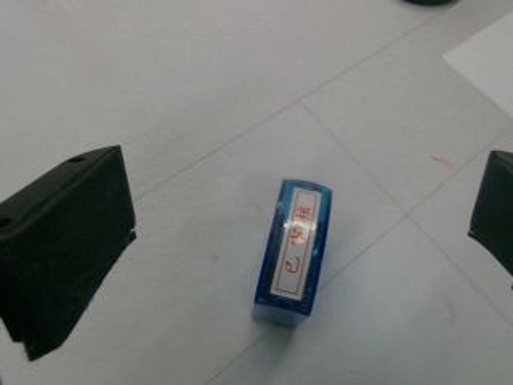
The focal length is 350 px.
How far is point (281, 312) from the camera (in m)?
0.117
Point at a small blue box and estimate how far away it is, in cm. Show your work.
Location: (294, 252)
Edge pixels: (268, 247), (321, 259)
Apparent size = √((321 − 268)² + (259 − 247)²) = 54 px
Real size ≈ 1.8 cm
Depth = focal length × real size / apparent size = 350 × 1.8 / 54 = 11.7 cm
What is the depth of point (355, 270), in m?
0.170
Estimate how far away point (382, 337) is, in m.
0.158
